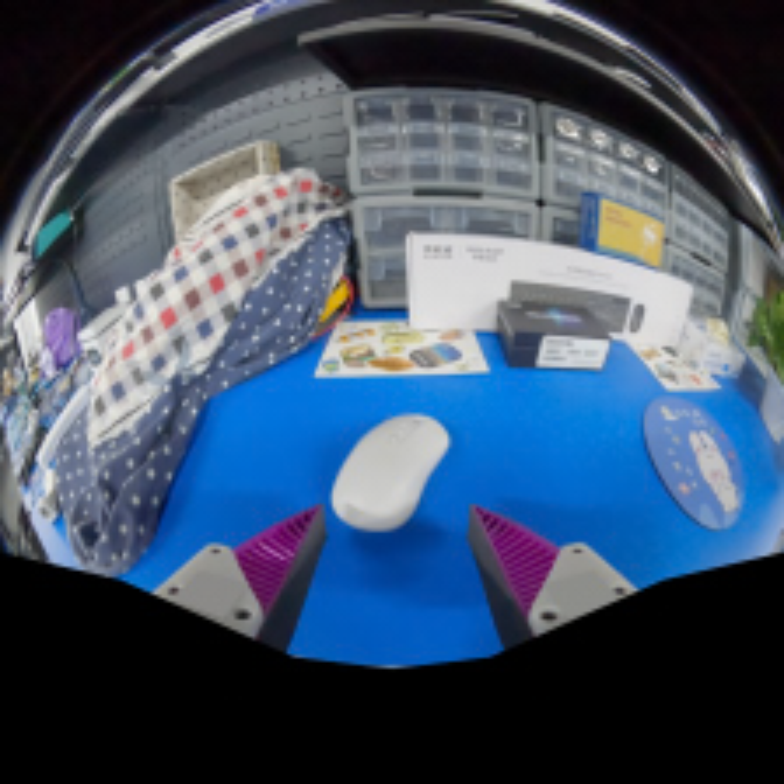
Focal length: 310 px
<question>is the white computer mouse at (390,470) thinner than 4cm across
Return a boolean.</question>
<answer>False</answer>
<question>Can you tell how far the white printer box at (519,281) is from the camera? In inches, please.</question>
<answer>14.8in</answer>
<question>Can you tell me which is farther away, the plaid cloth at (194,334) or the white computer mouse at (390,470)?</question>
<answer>The plaid cloth</answer>
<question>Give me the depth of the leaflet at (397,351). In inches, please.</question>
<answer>15.7in</answer>
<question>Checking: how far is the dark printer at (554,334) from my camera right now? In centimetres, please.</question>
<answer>32.2cm</answer>
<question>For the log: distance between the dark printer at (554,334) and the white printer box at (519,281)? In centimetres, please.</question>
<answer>10.0cm</answer>
